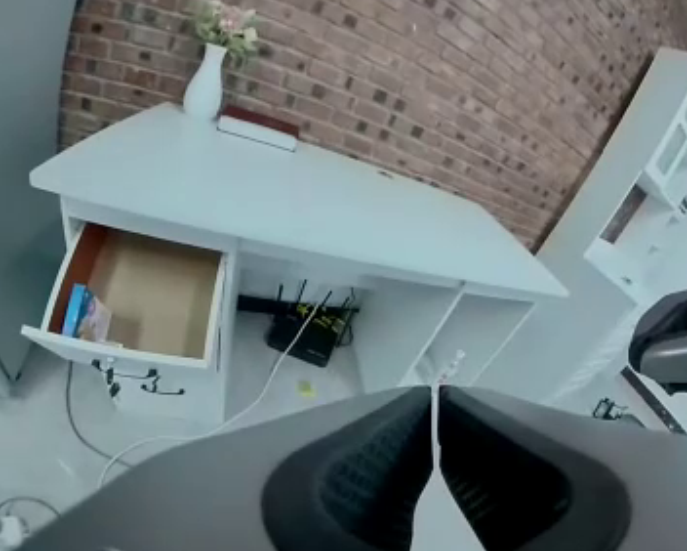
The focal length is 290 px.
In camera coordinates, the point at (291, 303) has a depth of 1.41 metres.
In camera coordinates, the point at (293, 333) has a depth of 1.37 metres.
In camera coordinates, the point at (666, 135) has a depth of 0.75 metres.
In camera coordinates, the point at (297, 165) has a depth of 0.83 metres.
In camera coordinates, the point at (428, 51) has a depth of 0.85 metres.
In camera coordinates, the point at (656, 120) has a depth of 0.78 metres.
